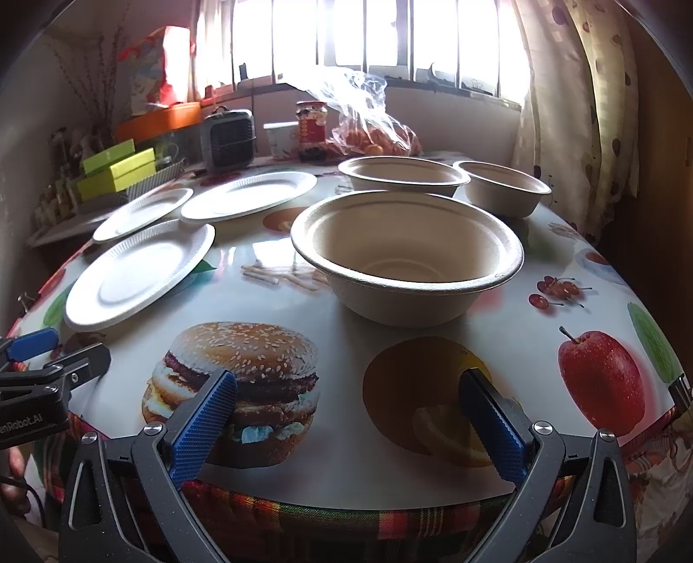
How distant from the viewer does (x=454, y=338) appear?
136mm

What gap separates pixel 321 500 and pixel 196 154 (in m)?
0.97

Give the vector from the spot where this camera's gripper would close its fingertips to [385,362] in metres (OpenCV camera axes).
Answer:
(0.018, -0.003, -0.003)

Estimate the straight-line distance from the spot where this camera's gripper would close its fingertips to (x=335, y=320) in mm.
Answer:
30

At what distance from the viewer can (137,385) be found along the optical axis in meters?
0.11

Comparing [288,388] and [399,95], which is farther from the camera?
[399,95]

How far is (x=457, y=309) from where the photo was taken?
12.4 cm

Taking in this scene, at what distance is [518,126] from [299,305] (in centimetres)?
84.6

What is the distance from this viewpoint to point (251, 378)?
11.8cm

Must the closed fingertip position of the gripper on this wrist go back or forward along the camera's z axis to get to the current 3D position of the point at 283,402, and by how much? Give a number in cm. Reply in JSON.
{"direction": "back", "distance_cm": 2.0}

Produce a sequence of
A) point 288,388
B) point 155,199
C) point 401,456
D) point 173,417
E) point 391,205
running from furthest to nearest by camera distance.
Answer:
point 155,199, point 391,205, point 288,388, point 401,456, point 173,417

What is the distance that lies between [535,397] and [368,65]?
34.01 inches

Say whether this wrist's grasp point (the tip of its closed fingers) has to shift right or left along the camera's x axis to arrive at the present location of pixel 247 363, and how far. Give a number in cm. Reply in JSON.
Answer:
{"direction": "left", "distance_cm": 5.1}

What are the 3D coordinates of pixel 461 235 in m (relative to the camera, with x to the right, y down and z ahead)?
(0.080, -0.041, 0.170)

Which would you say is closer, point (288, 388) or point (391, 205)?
point (288, 388)

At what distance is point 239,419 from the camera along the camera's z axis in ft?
0.33

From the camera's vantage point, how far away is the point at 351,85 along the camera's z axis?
487 mm

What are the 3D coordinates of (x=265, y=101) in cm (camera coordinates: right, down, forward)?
(-24.9, -60.1, 64.2)

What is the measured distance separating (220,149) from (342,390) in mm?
534

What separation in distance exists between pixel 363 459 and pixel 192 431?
0.209 feet

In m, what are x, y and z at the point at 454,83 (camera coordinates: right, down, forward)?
(0.330, -0.639, 0.568)

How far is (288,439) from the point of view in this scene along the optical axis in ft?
0.31

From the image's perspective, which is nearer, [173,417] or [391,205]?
[173,417]

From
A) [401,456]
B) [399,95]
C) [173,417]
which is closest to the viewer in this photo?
[173,417]

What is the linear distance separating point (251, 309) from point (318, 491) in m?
0.11

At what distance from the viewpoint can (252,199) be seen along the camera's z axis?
11.83 inches

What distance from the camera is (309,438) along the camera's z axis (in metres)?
0.10
